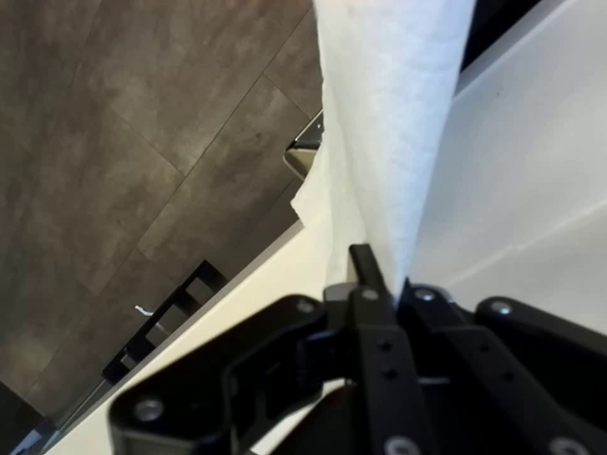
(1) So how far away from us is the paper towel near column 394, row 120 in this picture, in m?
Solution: 0.15 meters, roughly.
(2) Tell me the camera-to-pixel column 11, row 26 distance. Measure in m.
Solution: I'd say 1.33 meters.
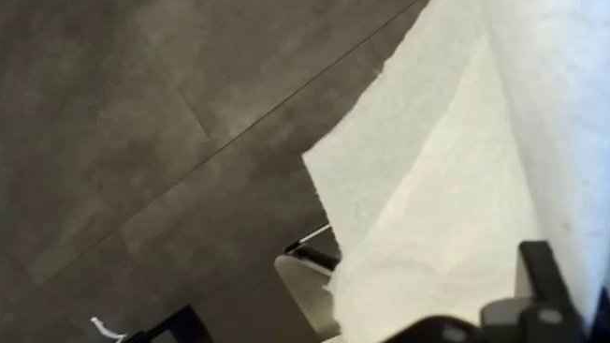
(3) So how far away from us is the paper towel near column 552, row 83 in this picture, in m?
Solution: 0.14 meters, roughly.
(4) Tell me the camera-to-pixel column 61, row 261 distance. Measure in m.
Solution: I'd say 1.84 meters.
